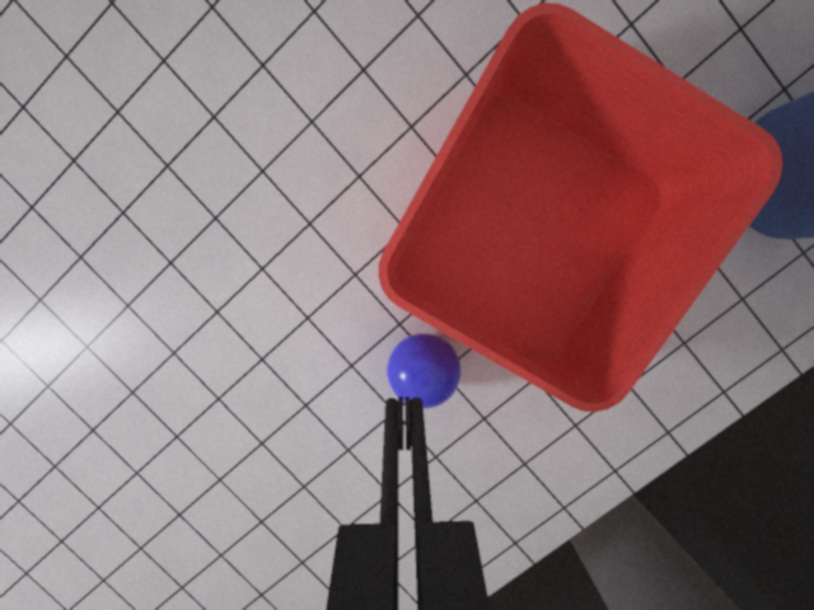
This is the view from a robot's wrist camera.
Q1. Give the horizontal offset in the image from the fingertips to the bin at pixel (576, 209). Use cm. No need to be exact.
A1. Right by 10 centimeters

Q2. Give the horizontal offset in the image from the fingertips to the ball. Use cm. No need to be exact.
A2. Right by 1 centimeter

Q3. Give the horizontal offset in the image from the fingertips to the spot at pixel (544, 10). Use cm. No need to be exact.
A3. Right by 6 centimeters

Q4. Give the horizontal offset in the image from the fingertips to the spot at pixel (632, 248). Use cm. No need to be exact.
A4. Right by 14 centimeters

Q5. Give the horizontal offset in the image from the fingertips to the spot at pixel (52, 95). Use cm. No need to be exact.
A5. Left by 21 centimeters

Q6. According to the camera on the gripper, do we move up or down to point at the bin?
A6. Up

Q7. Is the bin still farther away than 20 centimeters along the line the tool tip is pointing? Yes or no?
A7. No

